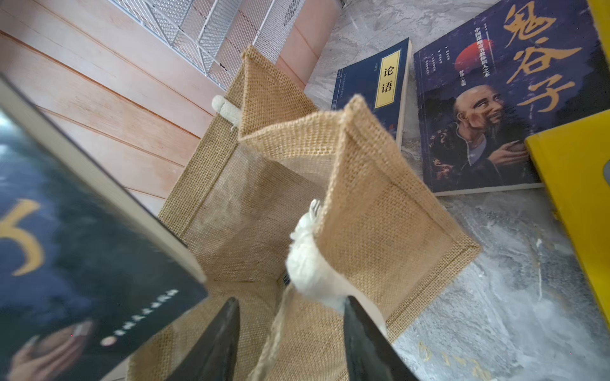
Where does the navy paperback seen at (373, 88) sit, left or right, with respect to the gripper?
Right
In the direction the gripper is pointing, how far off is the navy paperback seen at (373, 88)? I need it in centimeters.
Around 32.8 centimeters
